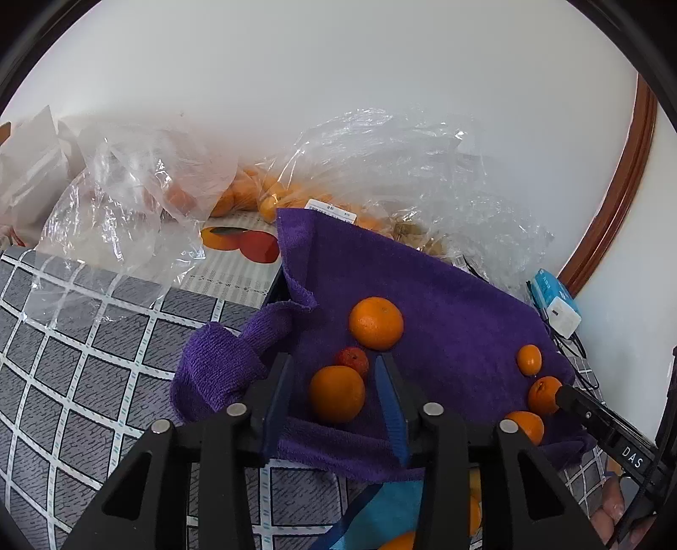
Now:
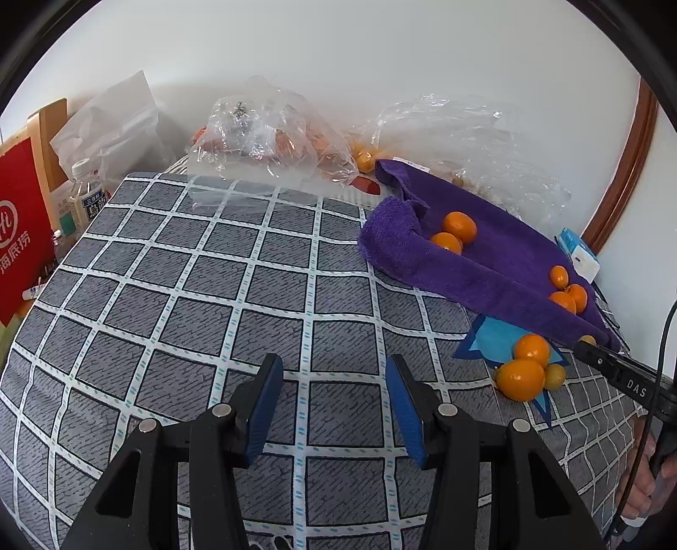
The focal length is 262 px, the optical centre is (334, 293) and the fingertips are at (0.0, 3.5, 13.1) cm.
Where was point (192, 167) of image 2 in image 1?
[46, 247]
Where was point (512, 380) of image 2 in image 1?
out of view
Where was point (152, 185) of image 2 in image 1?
[15, 270]
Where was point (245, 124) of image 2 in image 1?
[119, 172]
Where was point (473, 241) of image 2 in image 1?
[397, 342]
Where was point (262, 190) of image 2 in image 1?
[100, 282]
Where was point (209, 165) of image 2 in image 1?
[59, 244]
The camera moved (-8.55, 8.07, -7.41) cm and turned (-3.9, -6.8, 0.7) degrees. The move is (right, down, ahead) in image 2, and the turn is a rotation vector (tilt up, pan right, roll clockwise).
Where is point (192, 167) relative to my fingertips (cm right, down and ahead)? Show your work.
Same point in image 1: (46, 247)
Lens distortion: too large to triangulate
Estimated depth ~ 20.4 cm
Right of the camera ~ -13.7 cm
Down from the camera ~ -12.2 cm
From the fingertips = (right, down, depth) - fingertips = (-13.7, -12.2, 20.4) - (0.0, 3.5, 13.1) = (-13.7, -15.7, 7.3) cm
Between the fingers? no
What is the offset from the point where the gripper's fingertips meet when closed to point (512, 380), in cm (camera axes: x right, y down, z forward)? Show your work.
Same point in image 1: out of view, so can't triangulate
Estimated depth ~ 13.8 cm
Right of the camera ~ 12.0 cm
Down from the camera ~ 5.9 cm
From the fingertips = (right, down, depth) - fingertips = (12.0, 5.9, 13.8) - (0.0, 3.5, 13.1) = (12.0, 2.4, 0.7) cm
Between the fingers? no
